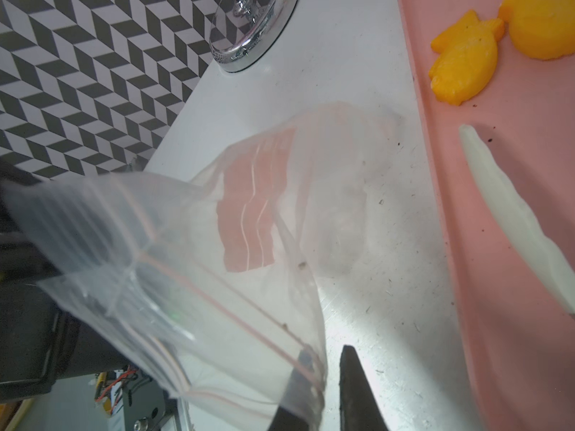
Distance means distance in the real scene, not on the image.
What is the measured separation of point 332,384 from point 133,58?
49.1 centimetres

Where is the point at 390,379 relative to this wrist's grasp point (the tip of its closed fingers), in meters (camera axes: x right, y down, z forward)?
(0.045, 0.028, 0.029)

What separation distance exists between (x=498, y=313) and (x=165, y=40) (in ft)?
1.69

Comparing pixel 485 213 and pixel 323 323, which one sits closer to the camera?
pixel 485 213

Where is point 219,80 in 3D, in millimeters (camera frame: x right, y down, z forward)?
(-92, -174, 353)

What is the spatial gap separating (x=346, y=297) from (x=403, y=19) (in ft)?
0.65

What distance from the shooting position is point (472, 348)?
0.338 ft

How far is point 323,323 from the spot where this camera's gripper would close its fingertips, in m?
0.06

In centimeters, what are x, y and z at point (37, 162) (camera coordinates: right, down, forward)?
(-39.5, -7.8, 43.1)

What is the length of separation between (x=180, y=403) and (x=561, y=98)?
0.33 meters

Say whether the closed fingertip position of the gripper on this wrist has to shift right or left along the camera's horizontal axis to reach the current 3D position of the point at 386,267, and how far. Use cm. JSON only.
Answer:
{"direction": "right", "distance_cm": 5.0}

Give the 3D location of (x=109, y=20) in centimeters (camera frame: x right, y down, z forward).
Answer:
(-24.6, -25.4, 37.5)

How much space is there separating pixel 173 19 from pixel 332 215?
0.41m

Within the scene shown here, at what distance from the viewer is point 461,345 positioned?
10.7 cm

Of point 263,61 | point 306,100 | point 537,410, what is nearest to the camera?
point 537,410

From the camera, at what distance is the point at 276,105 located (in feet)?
0.84

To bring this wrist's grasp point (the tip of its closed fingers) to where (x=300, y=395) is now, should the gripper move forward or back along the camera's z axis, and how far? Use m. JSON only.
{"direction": "back", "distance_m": 0.025}

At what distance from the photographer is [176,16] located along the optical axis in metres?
0.40

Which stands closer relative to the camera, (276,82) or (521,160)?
(521,160)

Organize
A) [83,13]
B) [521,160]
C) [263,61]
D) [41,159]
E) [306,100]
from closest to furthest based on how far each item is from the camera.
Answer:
1. [521,160]
2. [306,100]
3. [263,61]
4. [83,13]
5. [41,159]

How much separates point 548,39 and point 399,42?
95mm

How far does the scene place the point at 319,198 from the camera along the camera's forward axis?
0.18 metres

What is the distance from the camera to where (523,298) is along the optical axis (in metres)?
0.10

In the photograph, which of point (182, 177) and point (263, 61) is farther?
point (182, 177)

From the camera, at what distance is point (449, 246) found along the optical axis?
120mm

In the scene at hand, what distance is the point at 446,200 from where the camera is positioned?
12.8cm

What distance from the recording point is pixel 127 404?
0.833 ft
